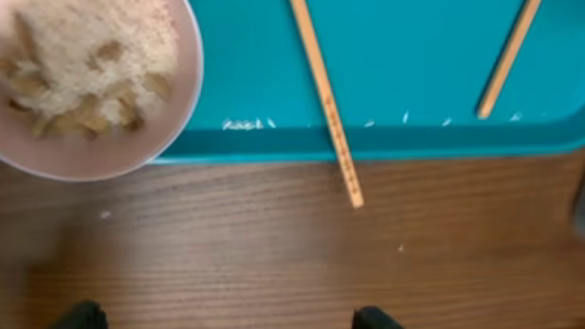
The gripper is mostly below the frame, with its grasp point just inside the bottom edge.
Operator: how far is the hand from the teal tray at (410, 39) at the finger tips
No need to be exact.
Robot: around 24 centimeters
